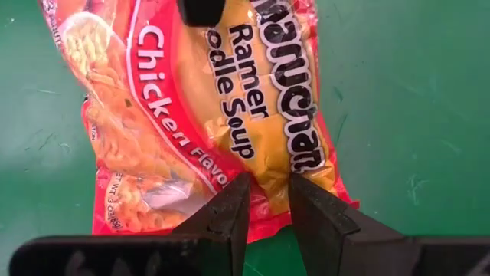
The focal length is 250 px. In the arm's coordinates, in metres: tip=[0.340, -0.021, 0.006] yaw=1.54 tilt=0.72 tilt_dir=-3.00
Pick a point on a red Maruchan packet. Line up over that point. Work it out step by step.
Red Maruchan packet: at (201, 114)
Going straight down, the gripper lands at: (270, 183)
Error right in the picture ≈ -0.027 m
Error up in the picture ≈ 0.026 m
Picture right, in the arm's axes = (cos(yaw), sin(yaw)) = (cos(1.54), sin(1.54)) = (0.031, 1.000)
Picture up, in the arm's axes = (-sin(yaw), cos(yaw)) = (-1.000, 0.031)
Move = error right × picture right + error up × picture up = -0.027 × (0.031, 1.000) + 0.026 × (-1.000, 0.031) = (-0.027, -0.026) m
Target = tip + move = (0.340, -0.021) + (-0.027, -0.026) = (0.313, -0.047) m
Distance to move = √((-0.027)² + (-0.026)²) = 0.037 m
Lined up before moving (within 0.02 m)? 0.037 ≥ 0.02, so no
